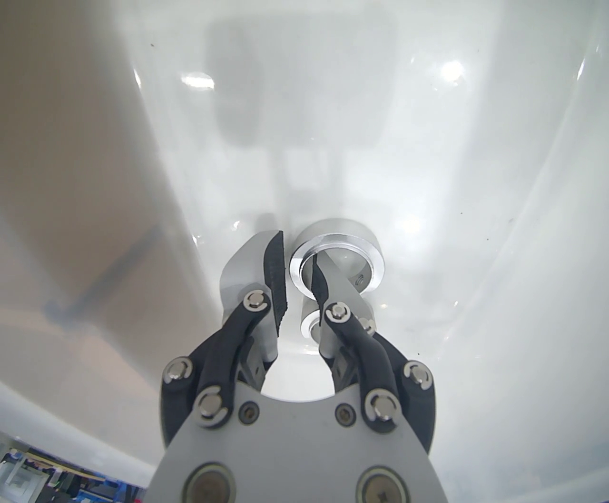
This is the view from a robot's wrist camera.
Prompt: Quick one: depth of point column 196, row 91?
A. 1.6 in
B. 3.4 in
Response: B

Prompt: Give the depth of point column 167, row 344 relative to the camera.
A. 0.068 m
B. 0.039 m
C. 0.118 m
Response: C

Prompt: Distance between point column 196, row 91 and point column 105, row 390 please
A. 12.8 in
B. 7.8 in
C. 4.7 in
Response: C

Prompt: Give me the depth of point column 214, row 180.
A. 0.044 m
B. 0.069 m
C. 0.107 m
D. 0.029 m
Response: C

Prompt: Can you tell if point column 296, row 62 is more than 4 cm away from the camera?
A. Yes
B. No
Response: A

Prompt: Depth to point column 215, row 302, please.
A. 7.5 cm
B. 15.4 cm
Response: B

